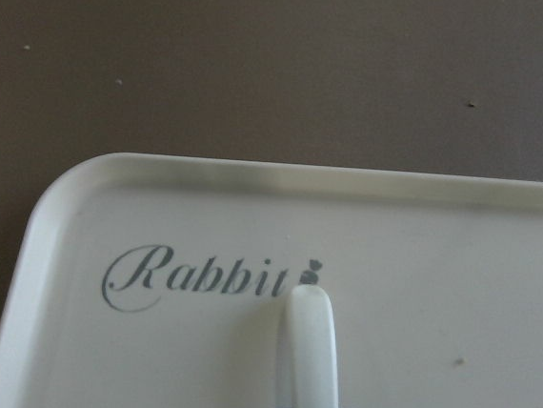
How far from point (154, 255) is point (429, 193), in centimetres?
roughly 11.9 cm
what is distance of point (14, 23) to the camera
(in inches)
roughly 8.9 in
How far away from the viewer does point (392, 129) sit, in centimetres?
roughly 20.9 cm
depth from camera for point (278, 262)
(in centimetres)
roughly 18.3 cm
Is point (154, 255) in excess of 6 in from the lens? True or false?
true
